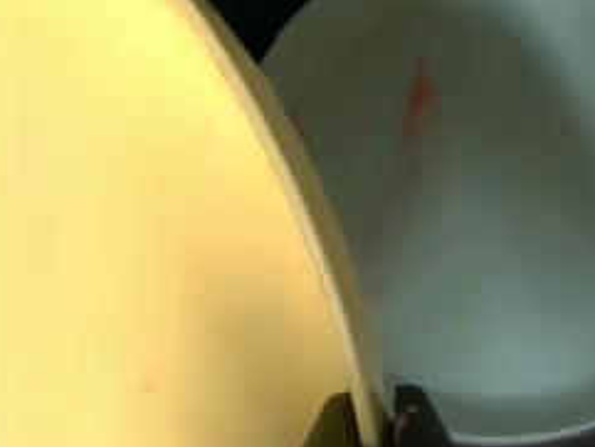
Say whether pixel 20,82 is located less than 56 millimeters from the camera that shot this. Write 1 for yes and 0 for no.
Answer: 0
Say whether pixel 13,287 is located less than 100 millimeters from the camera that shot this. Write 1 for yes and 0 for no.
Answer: 0
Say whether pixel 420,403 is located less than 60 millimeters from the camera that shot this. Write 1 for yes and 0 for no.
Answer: 0
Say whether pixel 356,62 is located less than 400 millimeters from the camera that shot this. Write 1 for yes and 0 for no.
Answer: 1
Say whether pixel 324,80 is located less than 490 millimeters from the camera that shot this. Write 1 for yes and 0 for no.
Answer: 1
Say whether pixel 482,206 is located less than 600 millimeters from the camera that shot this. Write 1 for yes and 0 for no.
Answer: 1
